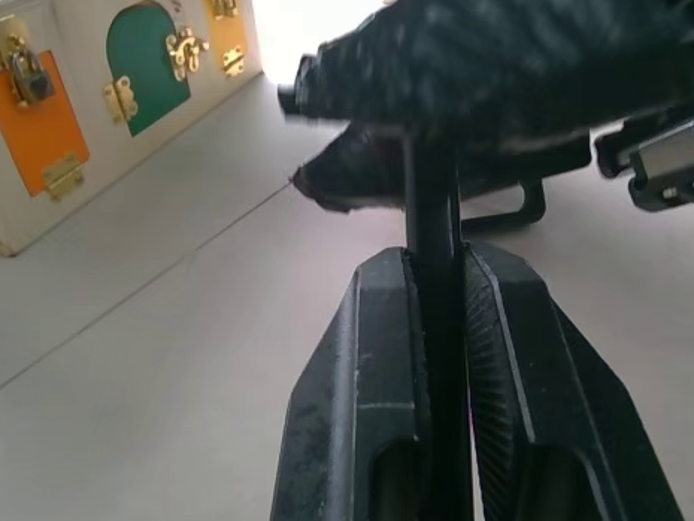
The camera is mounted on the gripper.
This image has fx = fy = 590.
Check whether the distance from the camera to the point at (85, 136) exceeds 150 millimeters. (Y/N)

Y

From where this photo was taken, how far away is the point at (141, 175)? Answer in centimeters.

Maybe 39.3 centimeters.

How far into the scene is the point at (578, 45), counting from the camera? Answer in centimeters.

Close to 6.9 centimeters.

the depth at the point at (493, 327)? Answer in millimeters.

Looks like 72 millimeters.

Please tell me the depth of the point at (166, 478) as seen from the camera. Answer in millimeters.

Its depth is about 219 millimeters.

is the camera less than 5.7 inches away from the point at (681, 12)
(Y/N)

Y

